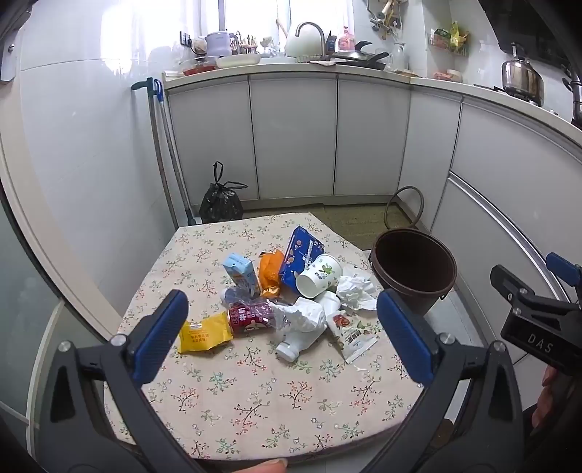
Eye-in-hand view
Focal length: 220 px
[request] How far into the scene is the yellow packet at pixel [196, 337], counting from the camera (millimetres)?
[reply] 353
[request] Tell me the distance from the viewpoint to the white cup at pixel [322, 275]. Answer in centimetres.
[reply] 41.3
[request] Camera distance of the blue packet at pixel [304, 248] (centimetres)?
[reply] 51.6
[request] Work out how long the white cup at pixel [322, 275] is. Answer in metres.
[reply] 0.098
